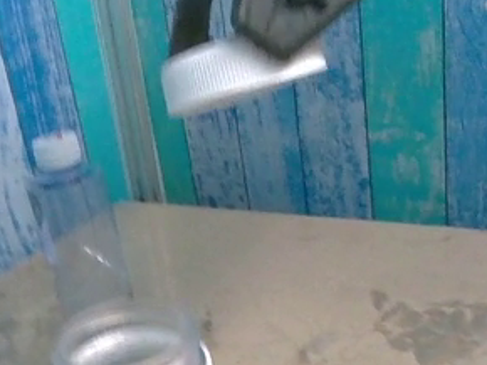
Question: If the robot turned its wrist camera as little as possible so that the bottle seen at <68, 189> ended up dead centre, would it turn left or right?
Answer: left

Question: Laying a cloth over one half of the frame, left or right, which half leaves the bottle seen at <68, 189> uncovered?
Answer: right

